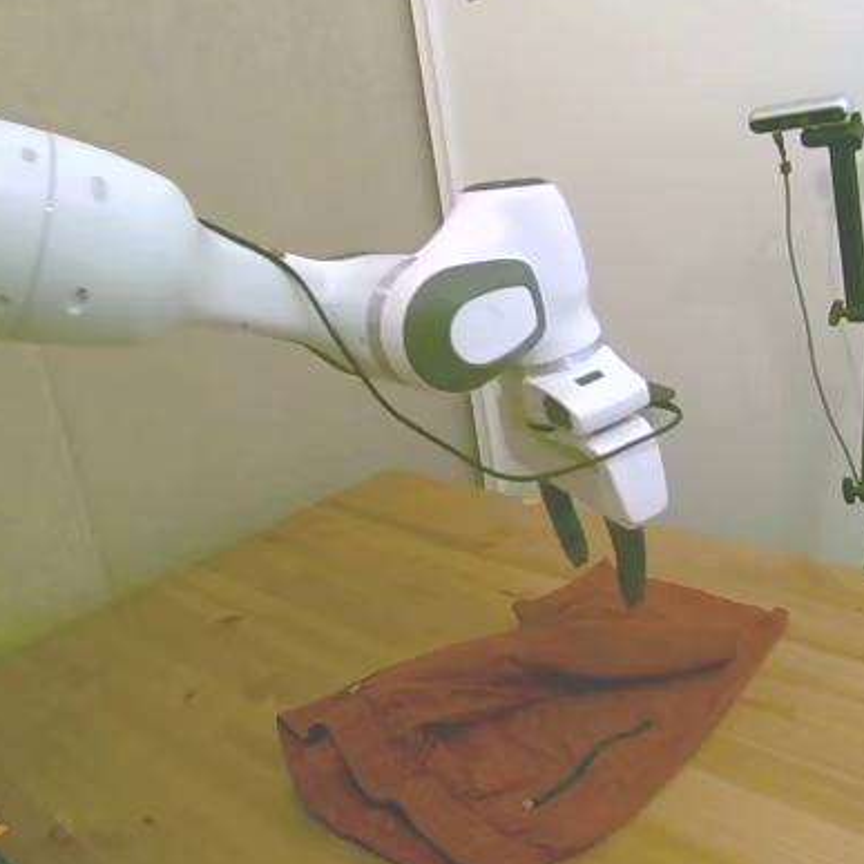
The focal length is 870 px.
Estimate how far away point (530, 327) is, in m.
0.598
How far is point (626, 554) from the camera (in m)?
0.683
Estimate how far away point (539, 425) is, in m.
0.682
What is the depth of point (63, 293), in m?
0.427
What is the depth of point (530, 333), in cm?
59.8
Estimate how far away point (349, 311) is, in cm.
62.7
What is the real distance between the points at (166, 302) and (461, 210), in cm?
22.2
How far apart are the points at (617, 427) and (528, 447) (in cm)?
15.9
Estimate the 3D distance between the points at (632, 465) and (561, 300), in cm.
12.9
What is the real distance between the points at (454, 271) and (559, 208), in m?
0.102
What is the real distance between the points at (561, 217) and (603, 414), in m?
0.144
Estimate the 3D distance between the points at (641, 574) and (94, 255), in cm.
46.5
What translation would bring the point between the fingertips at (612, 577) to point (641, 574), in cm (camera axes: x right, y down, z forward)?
1.8, -1.4, -5.2
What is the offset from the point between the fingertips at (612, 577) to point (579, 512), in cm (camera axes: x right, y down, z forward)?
-2.8, -5.3, 2.1
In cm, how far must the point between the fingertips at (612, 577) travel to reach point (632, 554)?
7.4
